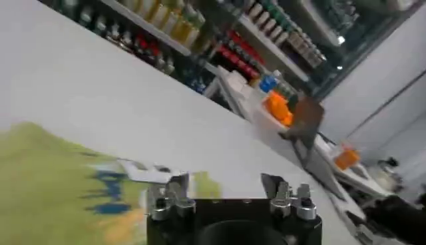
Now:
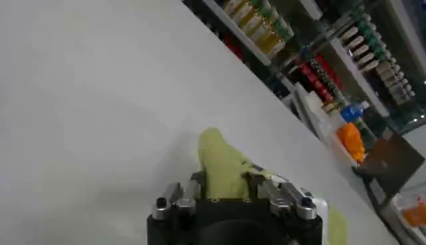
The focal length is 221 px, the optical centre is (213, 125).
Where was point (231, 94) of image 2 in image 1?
[101, 91]
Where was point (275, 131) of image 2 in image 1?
[171, 117]
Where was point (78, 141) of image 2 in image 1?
out of view
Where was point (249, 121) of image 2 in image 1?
[129, 114]
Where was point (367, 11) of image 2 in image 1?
out of view
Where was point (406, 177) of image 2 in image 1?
[317, 129]
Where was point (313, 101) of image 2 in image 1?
[235, 80]
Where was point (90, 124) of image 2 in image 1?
out of view
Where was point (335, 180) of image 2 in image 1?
[254, 149]
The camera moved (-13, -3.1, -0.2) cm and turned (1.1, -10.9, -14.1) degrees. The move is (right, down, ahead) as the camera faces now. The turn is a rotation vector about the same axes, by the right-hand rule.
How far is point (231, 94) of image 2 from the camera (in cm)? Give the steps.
Same point in image 1: (101, 91)
Lens distortion: small
With the camera's turn undone = (101, 91) rotated by (-1.1, 10.9, 14.1) degrees = (160, 78)
Parallax in x = 160 - 231 = -71 px
Pixels from centre = 160 - 213 = -53 px
Depth = (focal length * move right - pixels from centre * move ahead) / parallax = (221 * (-13) - (-53) * (-0.2)) / (-71) = (-2873 - 10.6) / (-71) = -2883.6 / (-71) = 40.6 cm
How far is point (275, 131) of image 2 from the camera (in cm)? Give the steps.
Same point in image 1: (171, 117)
Lens distortion: small
With the camera's turn undone = (171, 117) rotated by (-1.1, 10.9, 14.1) degrees = (216, 117)
Parallax in x = 216 - 275 = -59 px
Pixels from centre = 216 - 213 = 3 px
Depth = (focal length * move right - pixels from centre * move ahead) / parallax = (221 * (-13) - 3 * (-0.2)) / (-59) = (-2873 - (-0.6)) / (-59) = -2872.4 / (-59) = 48.7 cm
